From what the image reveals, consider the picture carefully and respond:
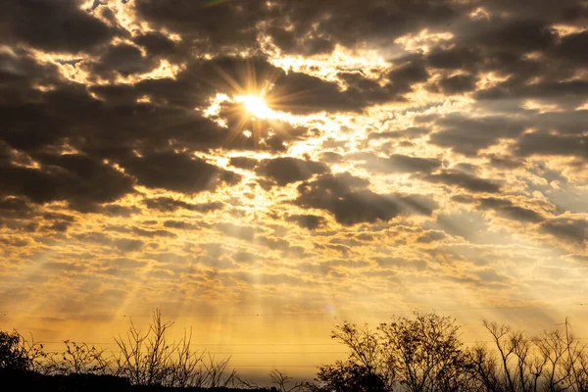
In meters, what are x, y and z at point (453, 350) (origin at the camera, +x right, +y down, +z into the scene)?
(22.59, 21.89, 79.00)

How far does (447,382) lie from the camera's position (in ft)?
254

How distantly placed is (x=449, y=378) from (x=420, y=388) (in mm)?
4218

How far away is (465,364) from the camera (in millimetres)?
78188

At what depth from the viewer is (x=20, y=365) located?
35.3 m

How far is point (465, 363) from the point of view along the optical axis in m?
78.2

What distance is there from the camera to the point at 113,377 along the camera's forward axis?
31453 mm

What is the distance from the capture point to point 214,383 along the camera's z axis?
26.5 m

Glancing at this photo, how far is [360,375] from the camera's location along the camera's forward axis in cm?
7538

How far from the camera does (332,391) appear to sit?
241 feet

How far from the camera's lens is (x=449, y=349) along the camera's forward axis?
7900cm

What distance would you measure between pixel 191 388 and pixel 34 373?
10052 mm

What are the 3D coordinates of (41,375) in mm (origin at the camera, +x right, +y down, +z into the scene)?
(-14349, 10226, 31672)

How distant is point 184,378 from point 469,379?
60411mm

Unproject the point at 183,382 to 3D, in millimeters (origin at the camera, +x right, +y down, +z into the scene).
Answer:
(-5743, 9725, 29016)
